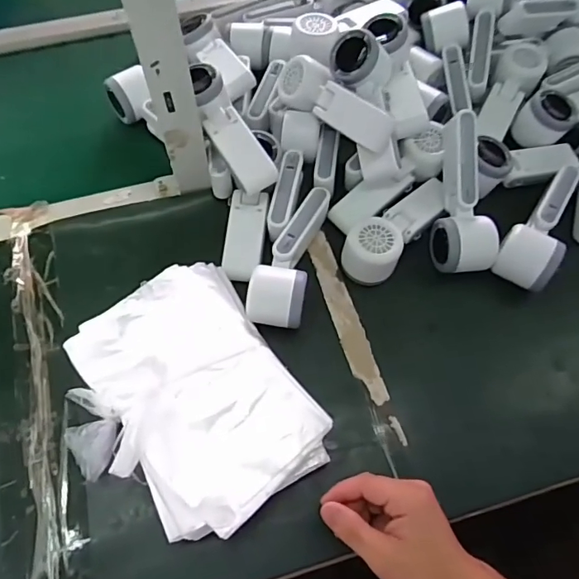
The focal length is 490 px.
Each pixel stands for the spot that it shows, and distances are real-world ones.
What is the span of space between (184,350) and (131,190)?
23.9 cm

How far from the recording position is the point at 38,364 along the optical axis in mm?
483

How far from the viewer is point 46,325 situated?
1.632 ft

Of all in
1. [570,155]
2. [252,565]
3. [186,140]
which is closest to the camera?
[252,565]

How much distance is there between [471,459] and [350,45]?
1.634ft

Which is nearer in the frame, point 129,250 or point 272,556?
point 272,556

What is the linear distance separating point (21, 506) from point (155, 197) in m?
0.341

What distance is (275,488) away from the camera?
1.333 ft

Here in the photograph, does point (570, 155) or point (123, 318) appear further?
point (570, 155)

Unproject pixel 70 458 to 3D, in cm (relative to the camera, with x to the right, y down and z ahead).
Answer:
(-19.8, 15.3, 44.3)

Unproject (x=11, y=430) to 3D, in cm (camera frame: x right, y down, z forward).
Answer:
(-26.2, 13.3, 46.0)

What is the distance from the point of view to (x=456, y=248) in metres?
0.503

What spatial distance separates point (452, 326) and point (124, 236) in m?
0.395

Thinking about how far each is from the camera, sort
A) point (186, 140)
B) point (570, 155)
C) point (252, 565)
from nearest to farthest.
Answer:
point (252, 565)
point (186, 140)
point (570, 155)

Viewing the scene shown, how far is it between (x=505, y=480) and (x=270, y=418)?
30.8 cm

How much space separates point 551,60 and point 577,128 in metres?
0.111

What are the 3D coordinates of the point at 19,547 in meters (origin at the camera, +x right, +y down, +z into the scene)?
(-0.232, 0.222, 0.420)

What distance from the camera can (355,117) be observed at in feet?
1.743

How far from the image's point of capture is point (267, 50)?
64.5 centimetres

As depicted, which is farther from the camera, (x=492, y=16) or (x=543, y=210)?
(x=492, y=16)

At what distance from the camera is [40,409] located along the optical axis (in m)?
0.466

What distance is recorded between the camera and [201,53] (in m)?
0.624

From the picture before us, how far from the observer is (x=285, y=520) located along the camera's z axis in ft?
1.411
